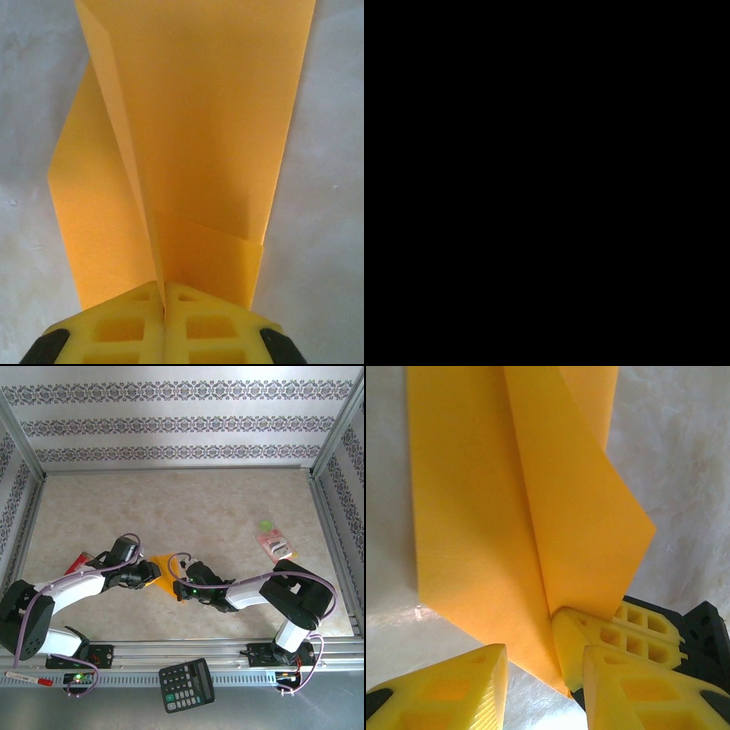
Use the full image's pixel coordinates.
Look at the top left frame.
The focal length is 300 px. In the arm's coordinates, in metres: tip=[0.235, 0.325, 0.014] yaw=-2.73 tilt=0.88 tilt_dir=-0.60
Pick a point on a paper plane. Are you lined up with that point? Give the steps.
Paper plane: at (207, 136)
Spot straight below the gripper: (168, 297)
Offset right in the picture ≈ 0.017 m
Offset up in the picture ≈ 0.051 m
Picture right, in the arm's axes = (cos(yaw), sin(yaw)) = (cos(-2.73), sin(-2.73)) = (-0.916, -0.400)
Picture up, in the arm's axes = (-sin(yaw), cos(yaw)) = (0.400, -0.916)
Move = offset right · picture right + offset up · picture up = 0.017 · (-0.916, -0.400) + 0.051 · (0.400, -0.916) = (0.005, -0.054) m
Target = tip + move = (0.235, 0.325) + (0.005, -0.054) = (0.240, 0.271) m
Distance to move = √(0.005² + (-0.054)²) = 0.054 m
Lined up (within 0.02 m)? 0.054 ≥ 0.02, so no
